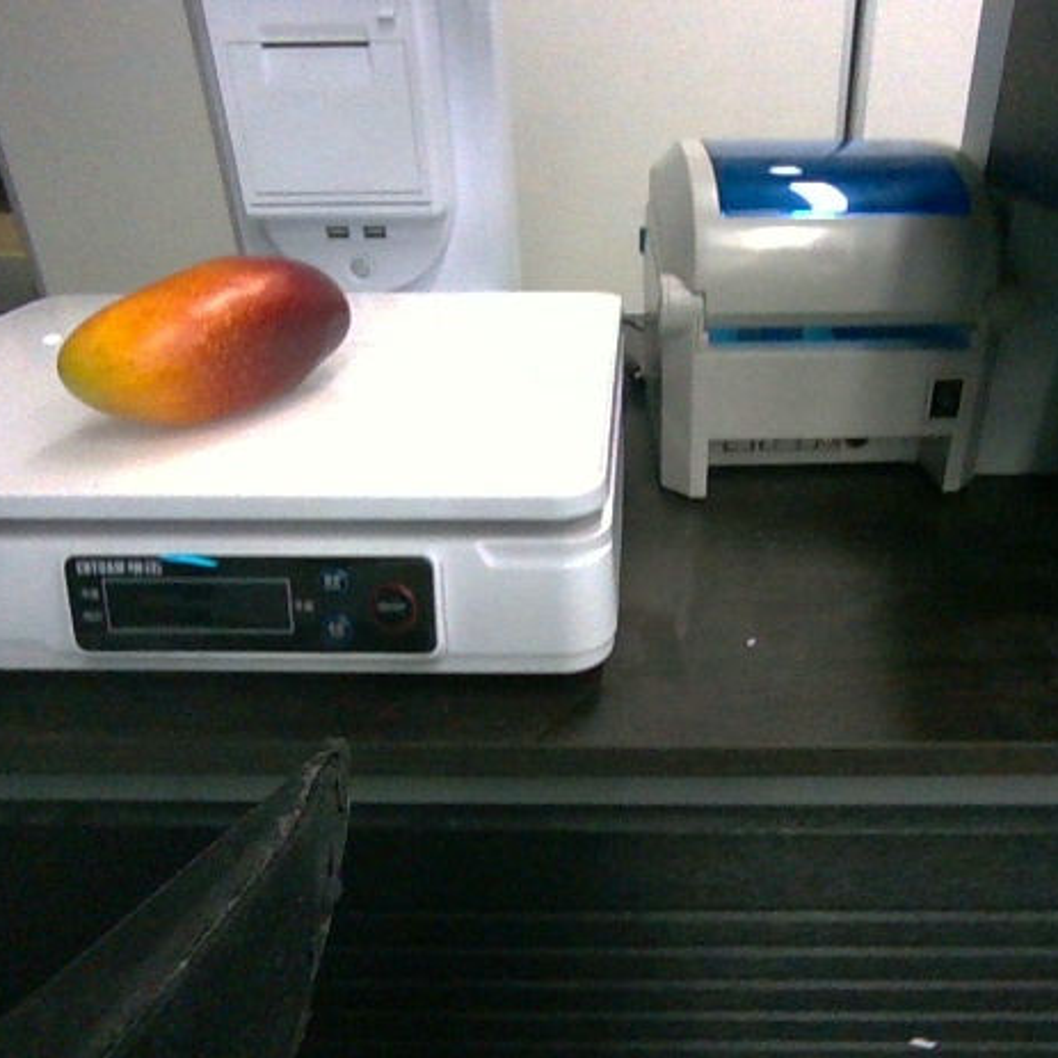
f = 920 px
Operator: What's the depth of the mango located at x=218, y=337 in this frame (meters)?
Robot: That's 0.347 m.
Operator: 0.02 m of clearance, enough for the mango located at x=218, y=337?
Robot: no
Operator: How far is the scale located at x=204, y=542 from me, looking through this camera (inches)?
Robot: It's 12.7 in away.
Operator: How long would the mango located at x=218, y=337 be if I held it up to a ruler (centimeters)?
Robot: Roughly 11.5 cm at its longest.
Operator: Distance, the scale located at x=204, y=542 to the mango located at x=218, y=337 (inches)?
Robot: It's about 3.3 in.
